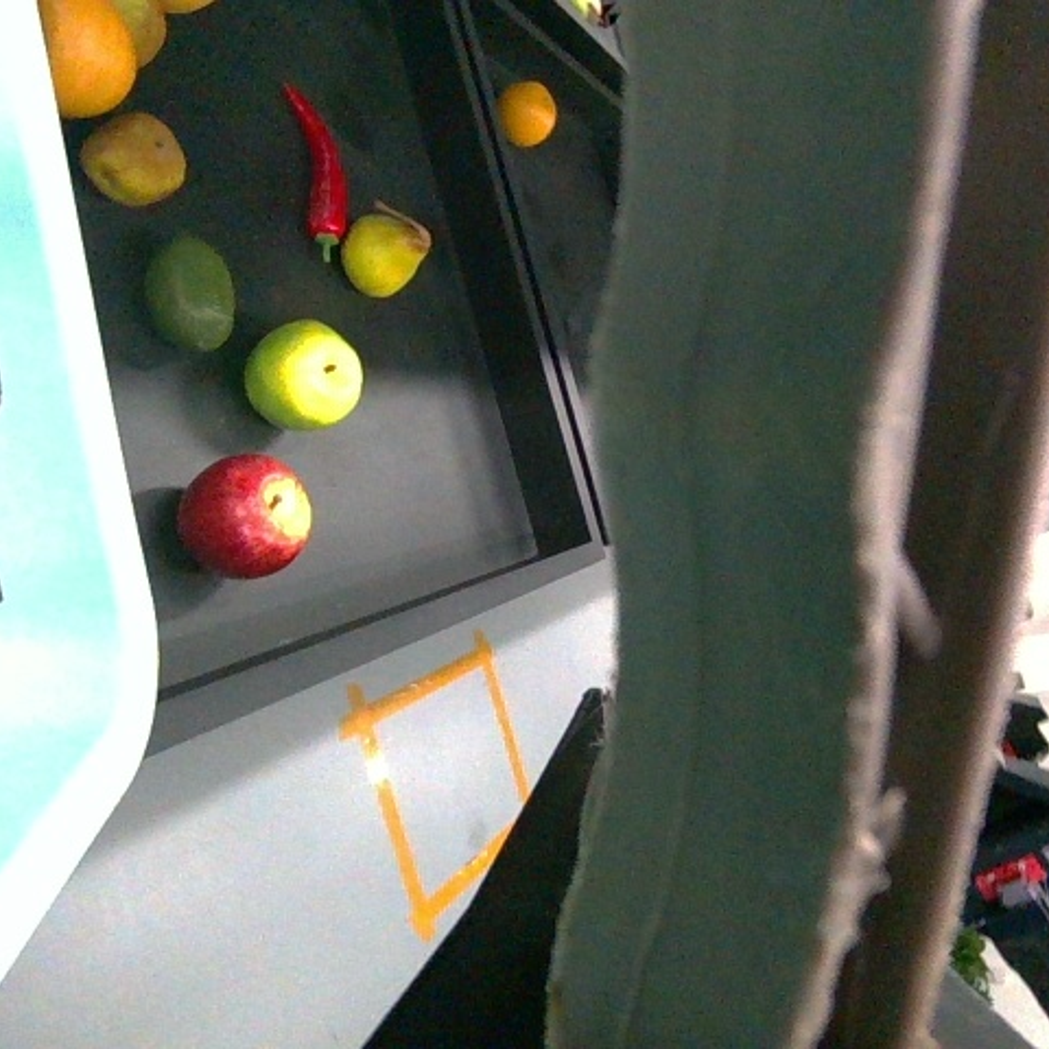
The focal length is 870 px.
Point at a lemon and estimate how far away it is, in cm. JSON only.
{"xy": [132, 154], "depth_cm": 54.6}
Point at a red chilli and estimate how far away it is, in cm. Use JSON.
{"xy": [326, 219], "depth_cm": 74.4}
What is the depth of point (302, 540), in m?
0.57
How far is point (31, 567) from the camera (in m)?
0.21
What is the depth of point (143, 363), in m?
0.57
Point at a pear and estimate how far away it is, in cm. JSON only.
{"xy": [385, 245], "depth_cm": 76.4}
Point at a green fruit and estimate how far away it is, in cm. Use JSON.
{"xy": [191, 296], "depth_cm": 56.1}
